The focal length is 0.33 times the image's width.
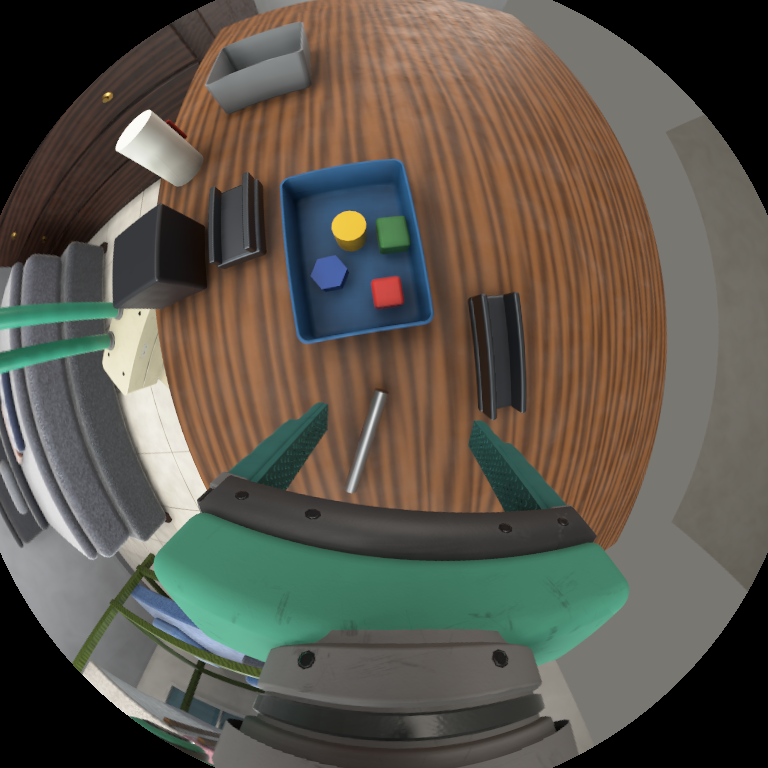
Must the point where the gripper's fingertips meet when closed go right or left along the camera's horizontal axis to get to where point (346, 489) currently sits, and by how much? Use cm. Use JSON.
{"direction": "left", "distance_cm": 5.8}

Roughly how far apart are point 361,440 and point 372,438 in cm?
1.2

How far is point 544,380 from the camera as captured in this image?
10.95 inches

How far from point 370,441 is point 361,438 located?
1.0 centimetres

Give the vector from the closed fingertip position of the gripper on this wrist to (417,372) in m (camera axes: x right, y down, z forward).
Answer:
(0.023, -0.047, 0.065)

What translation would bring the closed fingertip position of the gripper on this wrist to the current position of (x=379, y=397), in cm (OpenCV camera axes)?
(-1.8, -2.1, 5.3)

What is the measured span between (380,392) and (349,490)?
12.6 cm

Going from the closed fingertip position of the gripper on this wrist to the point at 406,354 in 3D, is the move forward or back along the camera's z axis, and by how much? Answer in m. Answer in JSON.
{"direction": "forward", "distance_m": 0.060}

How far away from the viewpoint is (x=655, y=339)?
0.273 meters

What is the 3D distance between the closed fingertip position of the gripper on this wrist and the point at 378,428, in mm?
81

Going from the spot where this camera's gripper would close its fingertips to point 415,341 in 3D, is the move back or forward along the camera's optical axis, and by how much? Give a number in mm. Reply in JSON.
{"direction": "forward", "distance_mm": 57}

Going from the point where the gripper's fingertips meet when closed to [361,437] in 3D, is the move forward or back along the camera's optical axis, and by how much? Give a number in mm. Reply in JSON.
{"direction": "forward", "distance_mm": 64}

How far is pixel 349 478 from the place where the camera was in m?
0.280

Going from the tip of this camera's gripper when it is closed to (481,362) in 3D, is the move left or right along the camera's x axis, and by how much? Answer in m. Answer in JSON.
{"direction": "right", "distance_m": 0.089}

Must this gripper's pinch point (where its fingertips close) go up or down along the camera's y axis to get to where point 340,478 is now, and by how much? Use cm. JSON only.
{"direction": "down", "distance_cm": 8.2}

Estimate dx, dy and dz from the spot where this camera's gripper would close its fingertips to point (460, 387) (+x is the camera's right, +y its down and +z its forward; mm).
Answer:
(73, -31, 70)

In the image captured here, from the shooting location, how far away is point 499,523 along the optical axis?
6.5 cm

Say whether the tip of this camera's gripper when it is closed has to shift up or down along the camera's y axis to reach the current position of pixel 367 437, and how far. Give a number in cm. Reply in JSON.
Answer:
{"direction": "down", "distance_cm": 2.3}

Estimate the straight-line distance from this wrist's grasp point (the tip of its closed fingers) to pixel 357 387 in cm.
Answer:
8.4

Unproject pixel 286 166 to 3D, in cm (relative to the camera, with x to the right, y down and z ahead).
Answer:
(-11.7, -26.2, 20.8)
